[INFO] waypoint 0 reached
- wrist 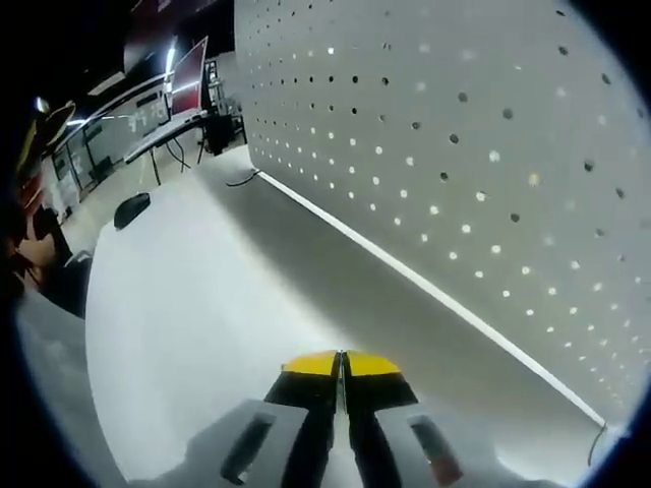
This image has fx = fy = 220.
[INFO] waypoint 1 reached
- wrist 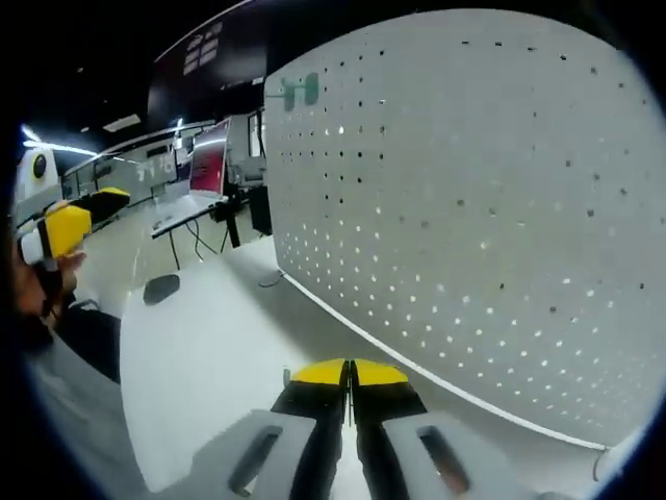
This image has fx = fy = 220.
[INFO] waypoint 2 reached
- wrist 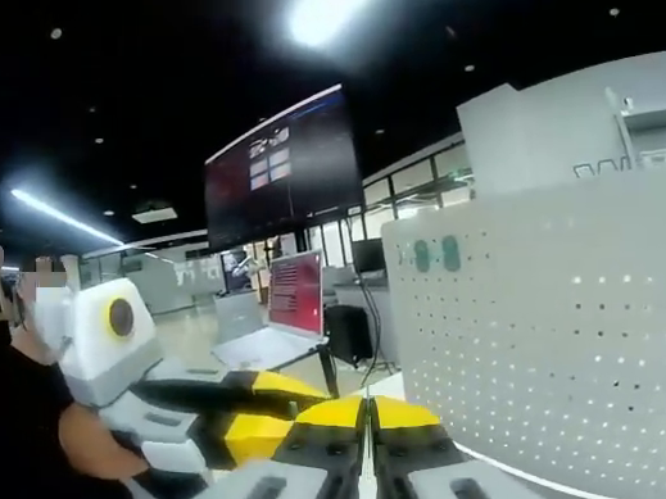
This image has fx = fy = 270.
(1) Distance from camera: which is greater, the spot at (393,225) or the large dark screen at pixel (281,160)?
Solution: the large dark screen at pixel (281,160)
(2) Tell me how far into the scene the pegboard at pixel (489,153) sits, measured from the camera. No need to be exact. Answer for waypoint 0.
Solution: approximately 0.08m
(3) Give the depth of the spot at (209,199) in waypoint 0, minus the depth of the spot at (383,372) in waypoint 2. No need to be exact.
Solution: -2.14m
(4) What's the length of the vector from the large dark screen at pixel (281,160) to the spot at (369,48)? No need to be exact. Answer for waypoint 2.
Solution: approximately 1.88m
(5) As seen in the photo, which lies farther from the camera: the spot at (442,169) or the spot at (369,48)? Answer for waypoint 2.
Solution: the spot at (442,169)
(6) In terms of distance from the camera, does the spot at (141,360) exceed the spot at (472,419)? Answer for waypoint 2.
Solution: no
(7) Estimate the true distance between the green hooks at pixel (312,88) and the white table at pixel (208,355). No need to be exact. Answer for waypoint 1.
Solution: approximately 0.38m
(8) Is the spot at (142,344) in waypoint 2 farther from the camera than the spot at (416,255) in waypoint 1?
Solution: no
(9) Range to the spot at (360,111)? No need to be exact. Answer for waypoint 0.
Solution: approximately 0.13m
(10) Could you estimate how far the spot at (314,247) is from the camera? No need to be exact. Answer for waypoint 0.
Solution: approximately 0.22m
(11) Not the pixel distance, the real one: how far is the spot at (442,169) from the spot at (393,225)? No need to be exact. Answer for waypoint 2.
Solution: approximately 3.95m
